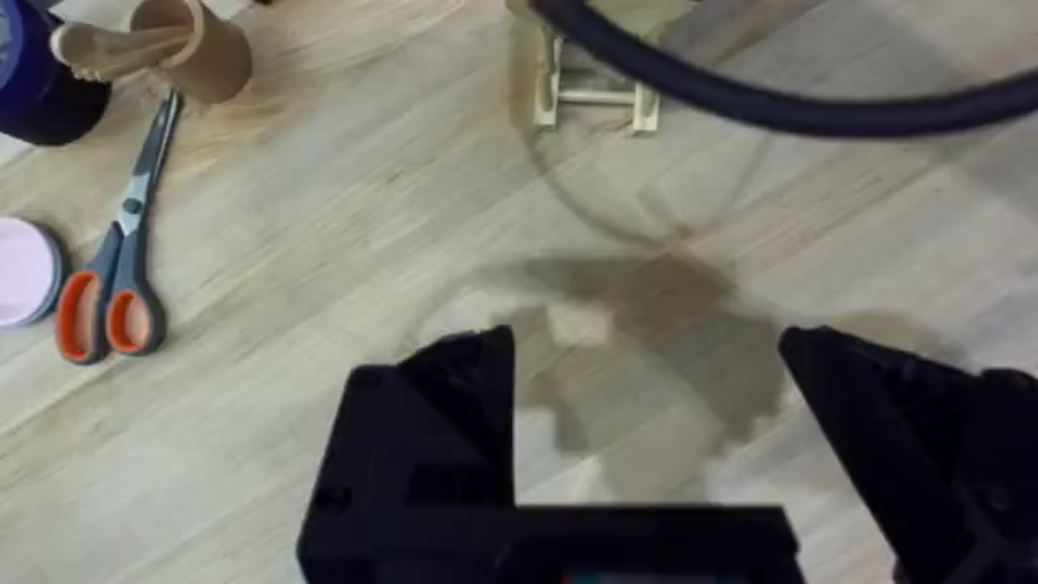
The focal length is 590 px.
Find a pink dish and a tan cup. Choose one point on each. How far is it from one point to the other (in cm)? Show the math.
Pink dish: pixel (30, 265), depth ≈ 43.4 cm
Tan cup: pixel (206, 70), depth ≈ 40.5 cm
Difference across the image ≈ 19.6 cm
Depth difference = 43.4 - 40.5 = 2.9 cm
Total distance = √(difference across the image² + depth difference²) = √(19.6² + 2.9²) = 19.8 cm
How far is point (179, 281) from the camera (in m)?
0.434
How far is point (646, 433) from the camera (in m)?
0.397
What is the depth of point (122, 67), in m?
0.364
